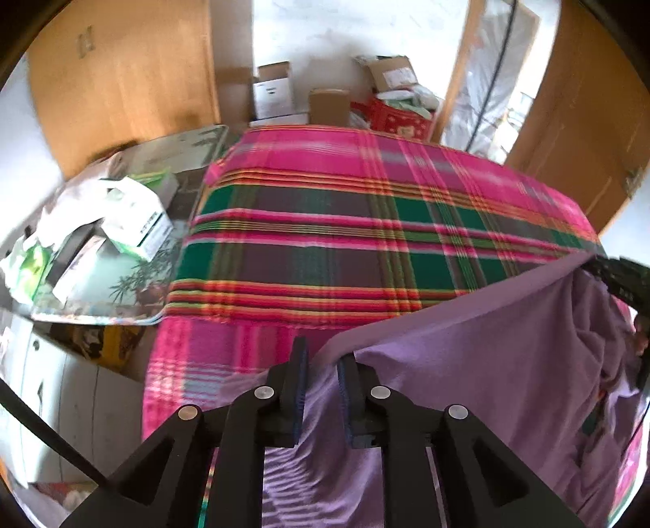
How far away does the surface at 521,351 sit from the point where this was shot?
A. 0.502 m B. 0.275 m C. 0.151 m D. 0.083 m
C. 0.151 m
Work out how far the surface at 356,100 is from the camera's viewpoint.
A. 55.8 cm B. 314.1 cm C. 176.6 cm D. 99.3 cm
D. 99.3 cm
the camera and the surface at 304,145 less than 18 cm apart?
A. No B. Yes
A. No
